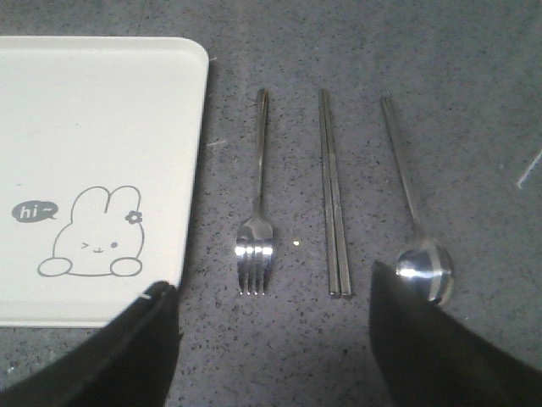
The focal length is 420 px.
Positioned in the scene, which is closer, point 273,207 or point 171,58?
point 273,207

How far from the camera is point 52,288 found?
267mm

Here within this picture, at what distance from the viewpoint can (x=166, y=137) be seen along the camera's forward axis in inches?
13.21

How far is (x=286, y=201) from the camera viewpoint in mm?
304

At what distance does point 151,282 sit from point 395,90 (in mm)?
257

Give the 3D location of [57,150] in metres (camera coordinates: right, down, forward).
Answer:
(-0.165, -0.034, 0.329)

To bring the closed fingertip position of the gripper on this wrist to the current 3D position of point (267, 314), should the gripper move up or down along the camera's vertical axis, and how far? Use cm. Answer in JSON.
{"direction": "down", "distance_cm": 4.3}

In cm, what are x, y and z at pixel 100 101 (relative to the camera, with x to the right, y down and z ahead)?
(-14.3, -7.9, 35.8)

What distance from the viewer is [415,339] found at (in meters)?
0.087

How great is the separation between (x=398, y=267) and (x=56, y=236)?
232 millimetres

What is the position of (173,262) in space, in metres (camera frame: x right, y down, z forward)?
(-0.063, 0.045, 0.275)

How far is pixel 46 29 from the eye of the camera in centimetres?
41.5

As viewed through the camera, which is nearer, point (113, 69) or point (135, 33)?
point (113, 69)

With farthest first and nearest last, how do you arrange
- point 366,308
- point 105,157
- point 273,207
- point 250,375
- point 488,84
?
point 488,84 → point 105,157 → point 273,207 → point 366,308 → point 250,375

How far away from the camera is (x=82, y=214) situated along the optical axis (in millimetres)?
297

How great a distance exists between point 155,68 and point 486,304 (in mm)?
323

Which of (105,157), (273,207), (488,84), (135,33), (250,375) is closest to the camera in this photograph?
(250,375)

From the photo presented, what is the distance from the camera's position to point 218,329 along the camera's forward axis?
254 mm

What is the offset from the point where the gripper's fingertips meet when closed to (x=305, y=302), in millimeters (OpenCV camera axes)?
(20, 36, 147)

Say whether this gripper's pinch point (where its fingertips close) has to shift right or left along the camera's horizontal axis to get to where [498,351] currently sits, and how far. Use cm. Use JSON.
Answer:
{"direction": "right", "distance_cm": 3.9}

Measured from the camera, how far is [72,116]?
13.73 inches

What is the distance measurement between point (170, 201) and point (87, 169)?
0.239ft

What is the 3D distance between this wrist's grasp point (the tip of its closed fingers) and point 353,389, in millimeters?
149

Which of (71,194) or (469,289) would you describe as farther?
(71,194)

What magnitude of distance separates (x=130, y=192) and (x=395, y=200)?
7.61 inches

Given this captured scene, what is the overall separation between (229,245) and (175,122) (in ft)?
0.401

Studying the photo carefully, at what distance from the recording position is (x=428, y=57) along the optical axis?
39.0 cm
